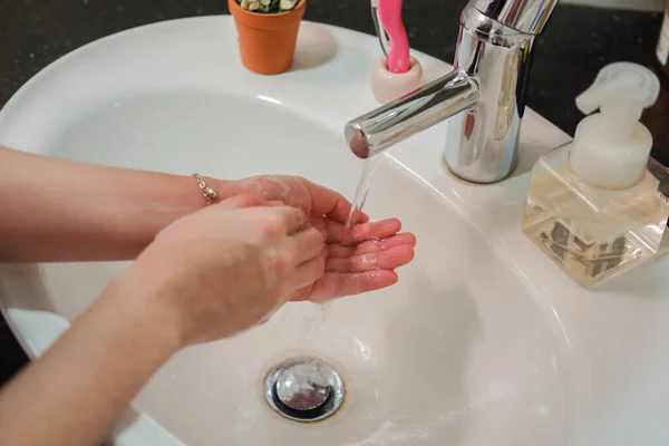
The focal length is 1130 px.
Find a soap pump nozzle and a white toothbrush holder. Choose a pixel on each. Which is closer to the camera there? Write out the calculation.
Soap pump nozzle: pixel (614, 126), depth ≈ 70.2 cm
White toothbrush holder: pixel (394, 80), depth ≈ 84.8 cm
Compare the depths: 70.2 < 84.8
Answer: soap pump nozzle
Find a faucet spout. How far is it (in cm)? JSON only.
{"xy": [411, 114], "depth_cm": 72.2}
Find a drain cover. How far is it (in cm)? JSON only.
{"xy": [304, 389], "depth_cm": 83.8}
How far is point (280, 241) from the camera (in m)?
0.704
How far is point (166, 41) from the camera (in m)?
0.926
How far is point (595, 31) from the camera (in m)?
0.982
